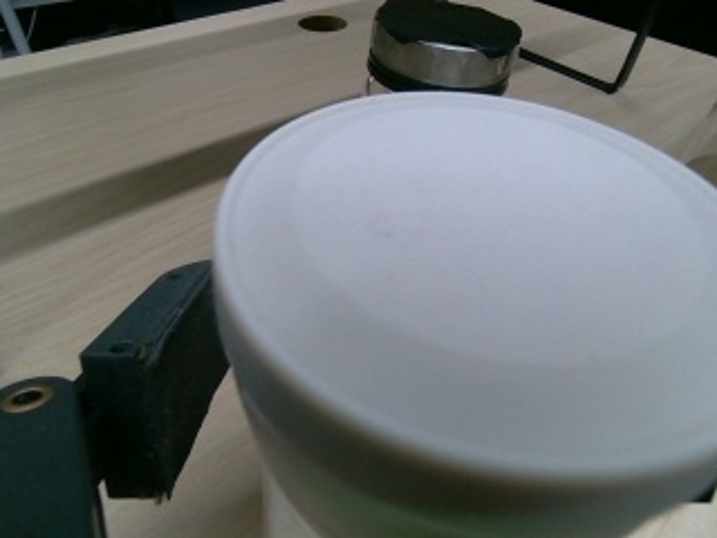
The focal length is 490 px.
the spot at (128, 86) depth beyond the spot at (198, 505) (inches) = 8.4
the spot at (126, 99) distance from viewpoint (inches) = 14.0
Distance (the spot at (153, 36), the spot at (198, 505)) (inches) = 17.1
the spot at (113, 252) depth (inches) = 9.5
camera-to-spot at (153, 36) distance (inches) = 17.6
